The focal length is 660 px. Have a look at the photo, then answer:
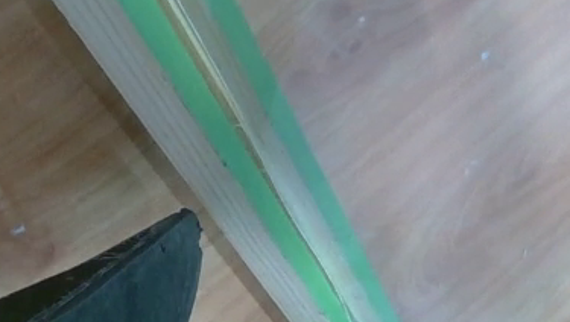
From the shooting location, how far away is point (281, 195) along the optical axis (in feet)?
0.567

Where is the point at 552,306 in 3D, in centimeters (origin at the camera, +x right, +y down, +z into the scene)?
(13.0, 7.1, 30.4)

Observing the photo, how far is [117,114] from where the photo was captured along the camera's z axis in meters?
0.147

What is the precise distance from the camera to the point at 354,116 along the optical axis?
181mm

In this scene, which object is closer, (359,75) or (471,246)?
(359,75)

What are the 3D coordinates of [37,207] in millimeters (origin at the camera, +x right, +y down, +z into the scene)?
(-51, 10, 149)

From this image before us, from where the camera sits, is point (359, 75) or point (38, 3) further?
point (359, 75)

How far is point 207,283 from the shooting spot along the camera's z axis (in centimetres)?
18.3

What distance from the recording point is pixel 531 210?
253 millimetres

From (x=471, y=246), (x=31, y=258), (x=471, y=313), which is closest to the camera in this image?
(x=31, y=258)

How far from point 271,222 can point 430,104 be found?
0.063 m

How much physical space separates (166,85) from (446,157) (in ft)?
0.341

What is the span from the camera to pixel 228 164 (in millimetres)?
155

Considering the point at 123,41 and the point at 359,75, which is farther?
the point at 359,75

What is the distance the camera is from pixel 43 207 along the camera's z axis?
14.9cm

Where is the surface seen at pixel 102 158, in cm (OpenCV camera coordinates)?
(-3.9, -0.1, 15.1)

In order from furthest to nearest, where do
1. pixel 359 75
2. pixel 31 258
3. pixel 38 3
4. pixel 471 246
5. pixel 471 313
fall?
pixel 471 313 > pixel 471 246 > pixel 359 75 > pixel 31 258 > pixel 38 3

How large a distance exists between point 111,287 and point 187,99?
50mm

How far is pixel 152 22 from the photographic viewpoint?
0.441 feet

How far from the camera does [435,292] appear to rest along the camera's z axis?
24.4cm

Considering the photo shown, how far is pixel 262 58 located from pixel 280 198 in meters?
0.037

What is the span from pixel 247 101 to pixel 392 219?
7.6 cm

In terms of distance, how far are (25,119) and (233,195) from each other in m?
0.047
